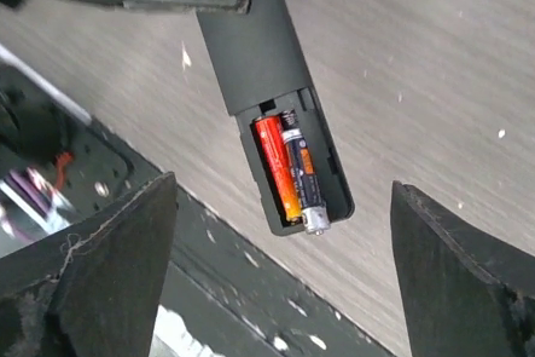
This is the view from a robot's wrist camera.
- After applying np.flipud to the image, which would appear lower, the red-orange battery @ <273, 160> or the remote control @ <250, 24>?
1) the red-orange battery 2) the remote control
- 2
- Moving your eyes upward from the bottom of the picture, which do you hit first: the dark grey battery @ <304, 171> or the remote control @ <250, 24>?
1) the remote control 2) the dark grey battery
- 2
